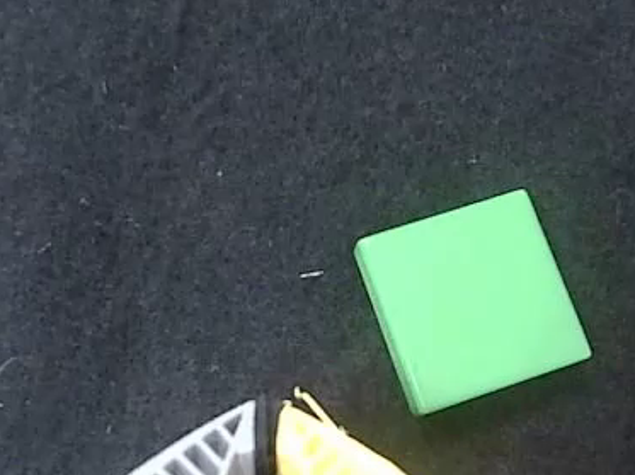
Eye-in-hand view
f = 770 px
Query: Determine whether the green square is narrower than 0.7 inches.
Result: No.
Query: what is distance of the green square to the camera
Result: 5.7 inches.
